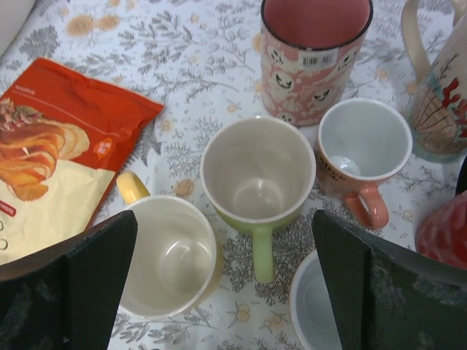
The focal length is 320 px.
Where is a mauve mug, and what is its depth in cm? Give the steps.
Position in the image: (314, 29)
Edges: (261, 63), (354, 63)
Span in pixels = 354 − 261 = 93 px
True span ≈ 7.8 cm
Depth = focal length × true span / span in pixels = 320 × 7.8 / 93 = 26.8 cm
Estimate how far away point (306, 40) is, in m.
0.30
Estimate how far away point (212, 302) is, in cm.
28.8
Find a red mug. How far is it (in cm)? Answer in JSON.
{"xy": [462, 229], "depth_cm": 21.3}
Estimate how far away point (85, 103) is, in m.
0.36
